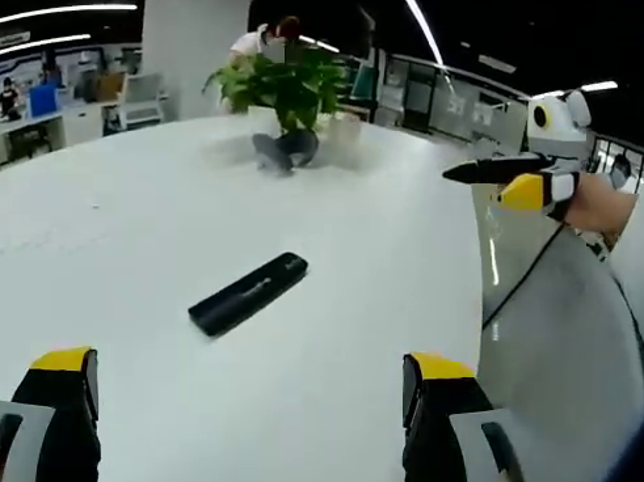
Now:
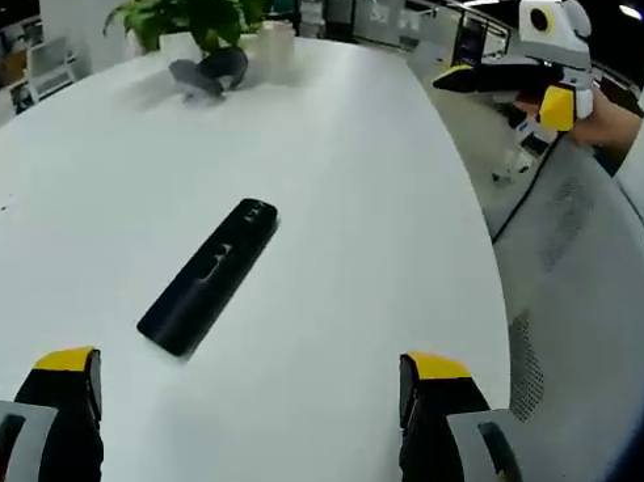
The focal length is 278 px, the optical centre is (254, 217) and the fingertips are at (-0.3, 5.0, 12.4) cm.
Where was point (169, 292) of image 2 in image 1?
[218, 296]
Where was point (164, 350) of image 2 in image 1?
[202, 330]
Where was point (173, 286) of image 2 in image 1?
[221, 293]
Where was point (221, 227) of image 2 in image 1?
[265, 265]
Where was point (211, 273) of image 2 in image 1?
[250, 291]
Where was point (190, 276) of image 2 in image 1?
[235, 290]
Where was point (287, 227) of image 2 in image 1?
[313, 277]
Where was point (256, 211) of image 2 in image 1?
[293, 261]
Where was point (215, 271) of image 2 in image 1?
[253, 291]
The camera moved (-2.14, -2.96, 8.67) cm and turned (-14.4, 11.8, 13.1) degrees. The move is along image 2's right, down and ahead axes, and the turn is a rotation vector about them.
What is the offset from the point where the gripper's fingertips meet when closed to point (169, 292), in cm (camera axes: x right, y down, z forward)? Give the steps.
In image 1: (218, 296)
Lens distortion: small
With the camera's turn undone = (218, 296) rotated by (14.4, -11.8, -13.1) degrees = (172, 239)
Parallax in y = 239 − 292 = -53 px
Pixels from centre = 239 − 217 = 22 px
Depth = (focal length × move down − pixels from centre × move ahead) / parallax = (278 × (-2.96) − 22 × 8.67) / (-53) = (-822.88 − 190.74) / (-53) = -1013.62 / (-53) = 19.1 cm
Right of the camera ≈ -6.2 cm
Down from the camera ≈ 5.5 cm
Offset = (right, down, depth) − fingertips = (-6.2, 5.5, 19.1) − (-0.3, 5.0, 12.4) = (-5.9, 0.5, 6.7) cm
Between the fingers? no
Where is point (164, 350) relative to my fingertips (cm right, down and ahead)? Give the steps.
In image 1: (202, 330)
Lens distortion: noticeable, but triangulation still works here
With the camera's turn undone = (202, 330) rotated by (14.4, -11.8, -13.1) degrees = (165, 273)
Parallax in y = 273 − 350 = -77 px
Pixels from centre = 273 − 217 = 56 px
Depth = (focal length × move down − pixels from centre × move ahead) / parallax = (278 × (-2.96) − 56 × 8.67) / (-77) = (-822.88 − 485.52) / (-77) = -1308.4 / (-77) = 17.0 cm
Right of the camera ≈ -6.3 cm
Down from the camera ≈ 9.3 cm
Offset = (right, down, depth) − fingertips = (-6.3, 9.3, 17.0) − (-0.3, 5.0, 12.4) = (-6.0, 4.3, 4.6) cm
Between the fingers? no
